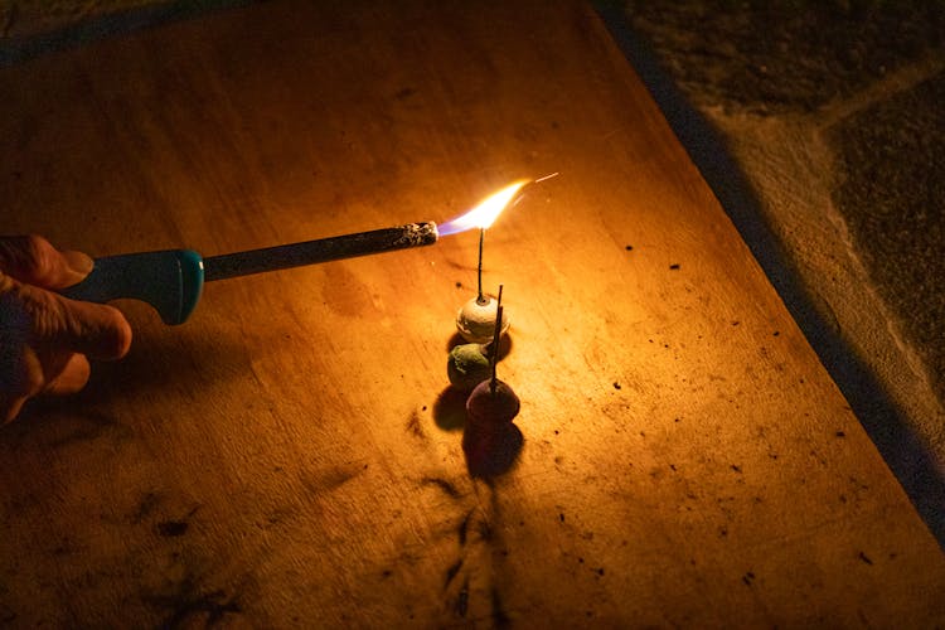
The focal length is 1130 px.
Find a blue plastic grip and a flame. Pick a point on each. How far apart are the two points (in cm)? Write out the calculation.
Blue plastic grip: pixel (146, 281), depth ≈ 48.9 cm
Flame: pixel (484, 211), depth ≈ 51.5 cm
Difference across the image ≈ 15.1 cm
Depth difference = 51.5 - 48.9 = 2.6 cm
Distance = √(difference across the image² + depth difference²) = √(15.1² + 2.6²) = 15.3 cm
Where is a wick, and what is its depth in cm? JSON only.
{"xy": [497, 340], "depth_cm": 46.9}
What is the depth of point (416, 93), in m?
0.657
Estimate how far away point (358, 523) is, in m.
0.492
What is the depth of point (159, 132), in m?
0.632
